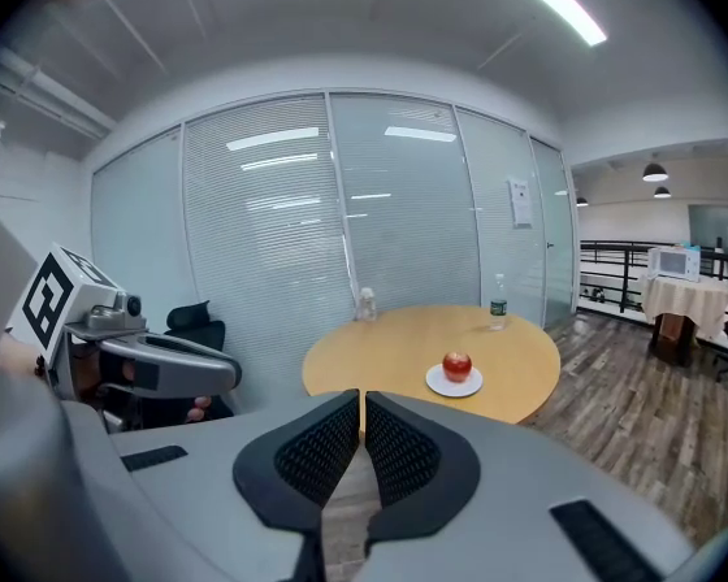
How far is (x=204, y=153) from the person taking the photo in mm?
946

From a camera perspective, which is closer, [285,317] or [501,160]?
[285,317]

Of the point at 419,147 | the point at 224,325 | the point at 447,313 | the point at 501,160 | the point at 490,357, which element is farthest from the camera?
the point at 501,160

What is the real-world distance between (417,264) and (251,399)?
1.605m

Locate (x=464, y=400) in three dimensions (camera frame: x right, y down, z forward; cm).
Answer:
(24.0, 26.1, 40.1)

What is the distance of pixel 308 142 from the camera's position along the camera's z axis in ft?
3.592

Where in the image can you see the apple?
(456, 365)

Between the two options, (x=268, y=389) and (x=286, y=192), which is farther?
(x=268, y=389)

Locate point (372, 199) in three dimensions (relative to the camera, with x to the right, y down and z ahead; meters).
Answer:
(0.057, -0.612, 1.240)

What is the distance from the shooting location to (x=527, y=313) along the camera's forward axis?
1.745 m

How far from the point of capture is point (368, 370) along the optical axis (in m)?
0.610

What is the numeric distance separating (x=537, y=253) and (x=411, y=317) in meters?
1.802

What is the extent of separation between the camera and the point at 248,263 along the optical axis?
112.7 cm

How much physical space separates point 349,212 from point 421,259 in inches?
23.88

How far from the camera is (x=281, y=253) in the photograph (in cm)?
116.7

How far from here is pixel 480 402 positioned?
1.251 ft

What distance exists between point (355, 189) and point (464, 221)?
0.888 meters

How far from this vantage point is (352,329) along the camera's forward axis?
39.77 inches
